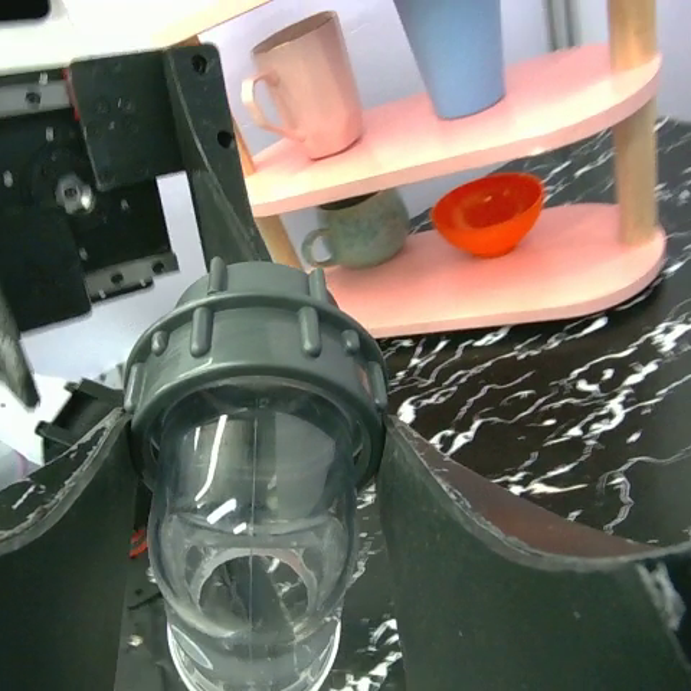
Question: the orange bowl, width
Answer in centimetres. Format: JSON
Answer: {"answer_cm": 10.3}

Question: In terms of depth, which comes first from the camera: the pink mug or the orange bowl? Format: JSON
Answer: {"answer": "pink mug"}

